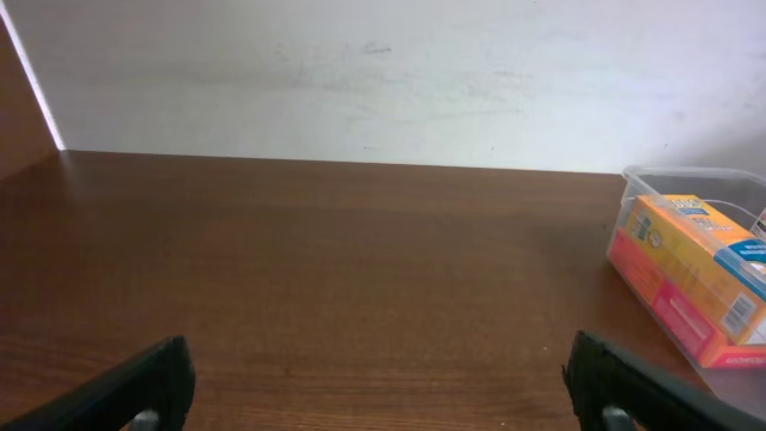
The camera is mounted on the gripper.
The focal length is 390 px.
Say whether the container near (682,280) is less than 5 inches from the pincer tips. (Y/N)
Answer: N
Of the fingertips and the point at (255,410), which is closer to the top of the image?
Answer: the fingertips
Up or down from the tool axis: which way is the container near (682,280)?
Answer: down
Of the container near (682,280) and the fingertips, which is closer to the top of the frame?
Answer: the container near (682,280)
